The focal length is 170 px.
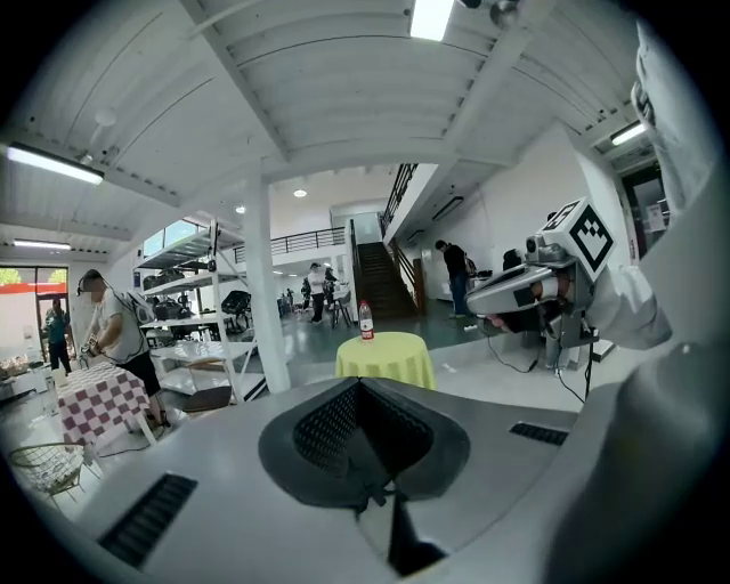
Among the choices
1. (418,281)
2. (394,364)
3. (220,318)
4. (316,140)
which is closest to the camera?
(394,364)

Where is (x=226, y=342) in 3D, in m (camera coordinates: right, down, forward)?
(-1.239, 0.465, 1.299)

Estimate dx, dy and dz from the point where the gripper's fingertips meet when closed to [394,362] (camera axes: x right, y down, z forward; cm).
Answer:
(16.2, 32.1, 75.9)

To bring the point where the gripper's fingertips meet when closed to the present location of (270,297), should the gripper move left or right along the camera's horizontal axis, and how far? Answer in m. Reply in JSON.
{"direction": "left", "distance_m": 1.043}

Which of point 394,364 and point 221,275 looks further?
point 221,275

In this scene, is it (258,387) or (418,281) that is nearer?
(258,387)

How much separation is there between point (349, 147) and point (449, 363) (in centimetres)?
284.6

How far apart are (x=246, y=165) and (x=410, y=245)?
4.240 m

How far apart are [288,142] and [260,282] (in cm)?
162.9

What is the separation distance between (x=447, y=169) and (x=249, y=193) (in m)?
2.614

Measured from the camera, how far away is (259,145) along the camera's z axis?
1.406 metres

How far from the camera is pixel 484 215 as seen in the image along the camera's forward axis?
9.188 feet

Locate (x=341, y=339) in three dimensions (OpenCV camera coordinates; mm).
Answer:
(-343, 796, 2811)

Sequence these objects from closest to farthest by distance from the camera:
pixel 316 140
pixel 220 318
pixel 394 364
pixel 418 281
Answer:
pixel 394 364
pixel 220 318
pixel 316 140
pixel 418 281

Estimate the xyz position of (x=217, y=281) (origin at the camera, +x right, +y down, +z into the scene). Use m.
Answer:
(-1.287, -0.097, 1.264)

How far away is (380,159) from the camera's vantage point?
176.0 cm

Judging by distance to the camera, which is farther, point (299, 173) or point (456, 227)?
point (456, 227)

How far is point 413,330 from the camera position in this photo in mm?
2725

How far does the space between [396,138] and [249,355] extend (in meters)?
3.022

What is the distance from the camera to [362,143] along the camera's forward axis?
1.648m

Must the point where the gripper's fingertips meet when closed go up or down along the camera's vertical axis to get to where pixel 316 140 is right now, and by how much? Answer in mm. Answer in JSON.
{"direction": "up", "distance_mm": 1797}

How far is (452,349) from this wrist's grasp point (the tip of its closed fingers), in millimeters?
2168

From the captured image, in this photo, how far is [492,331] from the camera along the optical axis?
2.085 meters

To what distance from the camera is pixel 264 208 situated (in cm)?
175.4

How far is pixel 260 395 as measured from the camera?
5.473ft

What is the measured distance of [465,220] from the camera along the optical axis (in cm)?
338.2

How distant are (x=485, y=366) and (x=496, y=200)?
2.790 metres
